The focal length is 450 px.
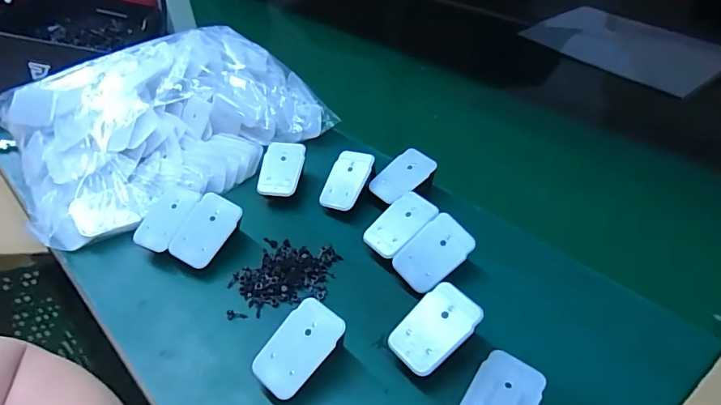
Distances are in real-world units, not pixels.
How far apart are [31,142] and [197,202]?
0.721 ft

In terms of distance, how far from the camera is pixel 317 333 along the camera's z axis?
1.122 ft

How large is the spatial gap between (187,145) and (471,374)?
0.40 m

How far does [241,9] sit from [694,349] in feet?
3.50

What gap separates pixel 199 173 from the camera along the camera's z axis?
502 millimetres

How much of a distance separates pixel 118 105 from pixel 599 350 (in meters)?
0.53

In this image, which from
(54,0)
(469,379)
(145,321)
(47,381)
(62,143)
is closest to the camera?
(47,381)

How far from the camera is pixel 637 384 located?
33.8 cm

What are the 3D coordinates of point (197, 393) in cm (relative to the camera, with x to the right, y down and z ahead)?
(-12.6, 14.7, 34.9)

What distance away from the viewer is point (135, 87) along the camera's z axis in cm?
52.3

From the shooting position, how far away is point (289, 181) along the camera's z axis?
0.49 metres

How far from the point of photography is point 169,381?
356mm

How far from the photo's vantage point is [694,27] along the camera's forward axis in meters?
0.87

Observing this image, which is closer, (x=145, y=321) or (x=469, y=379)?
(x=469, y=379)

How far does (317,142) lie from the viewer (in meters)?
0.58

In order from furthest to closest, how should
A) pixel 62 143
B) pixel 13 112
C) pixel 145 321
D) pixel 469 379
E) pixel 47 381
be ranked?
1. pixel 13 112
2. pixel 62 143
3. pixel 145 321
4. pixel 469 379
5. pixel 47 381

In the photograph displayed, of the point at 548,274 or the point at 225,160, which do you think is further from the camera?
the point at 225,160

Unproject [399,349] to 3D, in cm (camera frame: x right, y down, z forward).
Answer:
(3.0, 11.1, 34.3)

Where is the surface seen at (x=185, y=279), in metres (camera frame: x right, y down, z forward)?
(-0.167, 0.074, 0.433)

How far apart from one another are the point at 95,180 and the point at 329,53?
2.026 ft

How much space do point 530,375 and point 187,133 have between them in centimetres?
44.8

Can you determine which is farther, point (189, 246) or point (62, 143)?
point (62, 143)

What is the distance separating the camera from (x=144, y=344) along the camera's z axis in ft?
1.25
